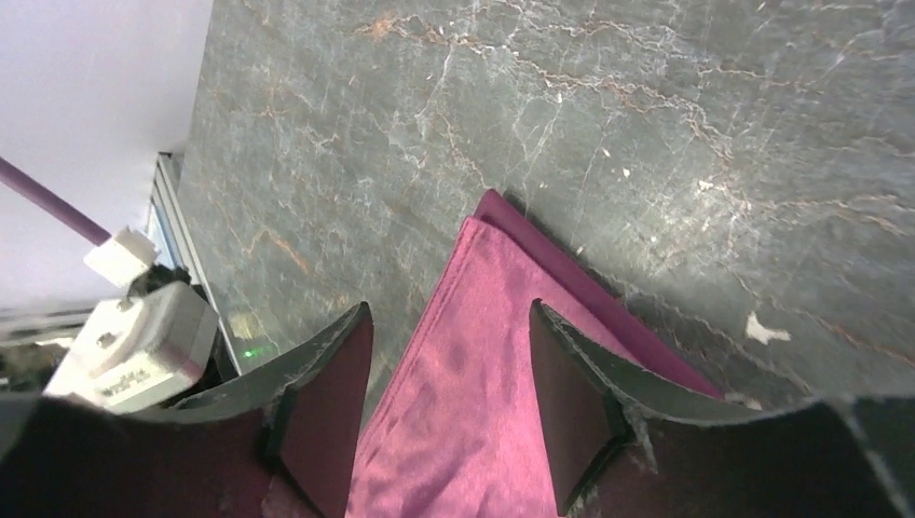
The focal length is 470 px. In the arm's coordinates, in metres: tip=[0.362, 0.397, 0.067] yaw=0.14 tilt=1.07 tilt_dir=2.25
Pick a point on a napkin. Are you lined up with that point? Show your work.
Napkin: pixel (464, 400)
Where the gripper would land if lowered straight down: (544, 298)
Offset right in the image ≈ -0.042 m
Offset up in the image ≈ -0.051 m
Image right, in the arm's axes = (cos(yaw), sin(yaw)) = (cos(0.14), sin(0.14)) = (0.990, 0.140)
Image up, in the arm's axes = (-sin(yaw), cos(yaw)) = (-0.140, 0.990)
Move = offset right · image right + offset up · image up = -0.042 · (0.990, 0.140) + (-0.051) · (-0.140, 0.990) = (-0.034, -0.056) m
New position = tip + move = (0.362, 0.397) + (-0.034, -0.056) = (0.328, 0.341) m
Distance to move = √((-0.034)² + (-0.056)²) = 0.066 m
Lined up (within 0.02 m)? 0.066 ≥ 0.02, so no
